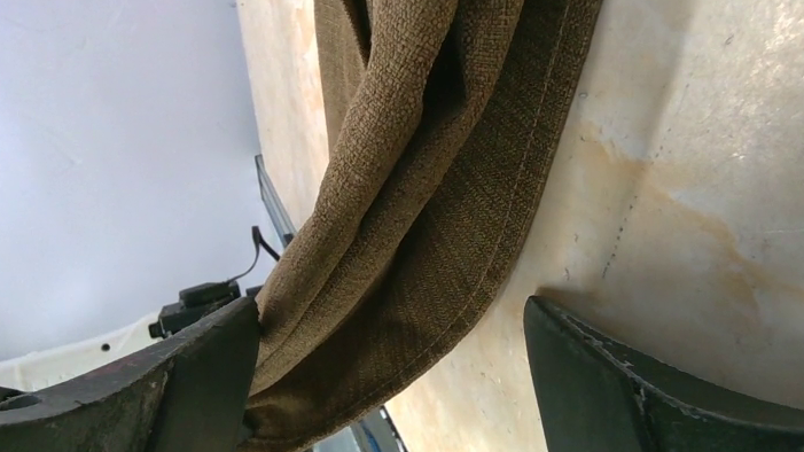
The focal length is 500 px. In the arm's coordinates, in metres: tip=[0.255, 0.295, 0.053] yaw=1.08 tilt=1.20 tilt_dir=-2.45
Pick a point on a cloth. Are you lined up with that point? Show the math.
Cloth: at (453, 37)
Going straight down, the gripper lands at: (392, 306)
Offset right in the picture ≈ 0.007 m
Offset up in the picture ≈ 0.076 m
Picture right, in the arm's axes = (cos(yaw), sin(yaw)) = (cos(1.08), sin(1.08)) = (0.471, 0.882)
Picture up, in the arm's axes = (-sin(yaw), cos(yaw)) = (-0.882, 0.471)
Move = offset right × picture right + offset up × picture up = 0.007 × (0.471, 0.882) + 0.076 × (-0.882, 0.471) = (-0.064, 0.042) m
Target = tip + move = (0.255, 0.295) + (-0.064, 0.042) = (0.191, 0.337) m
Length of the move = √((-0.064)² + 0.042²) = 0.077 m
Lined up (within 0.02 m)? 0.077 ≥ 0.02, so no
